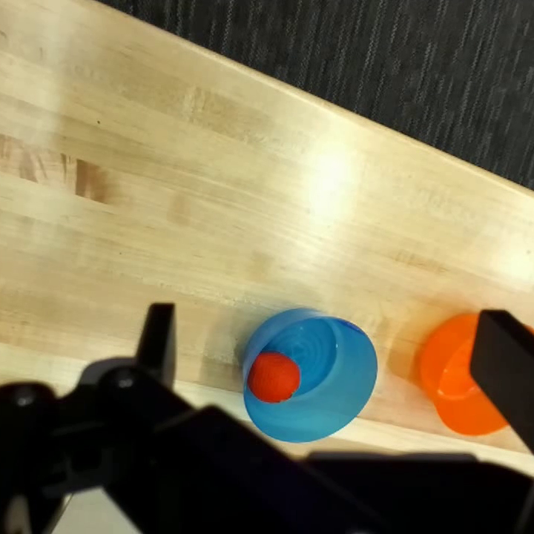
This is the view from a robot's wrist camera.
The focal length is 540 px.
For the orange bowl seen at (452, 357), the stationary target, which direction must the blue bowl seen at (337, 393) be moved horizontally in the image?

Right

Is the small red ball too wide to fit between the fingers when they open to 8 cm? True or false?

False

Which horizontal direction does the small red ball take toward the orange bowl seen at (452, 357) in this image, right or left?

Right

